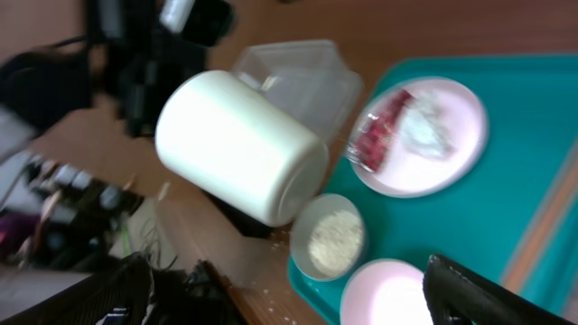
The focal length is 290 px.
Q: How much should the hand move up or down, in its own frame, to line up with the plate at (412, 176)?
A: 115 millimeters down
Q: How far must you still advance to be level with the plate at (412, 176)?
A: 286 millimeters
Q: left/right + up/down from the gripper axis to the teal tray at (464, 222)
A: 206 millimeters to the right, then 134 millimeters down
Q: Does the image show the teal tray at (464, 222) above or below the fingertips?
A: above
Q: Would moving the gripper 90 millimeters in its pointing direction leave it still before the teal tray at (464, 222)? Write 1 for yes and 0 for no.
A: 1
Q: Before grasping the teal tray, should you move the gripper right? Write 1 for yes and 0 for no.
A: 1
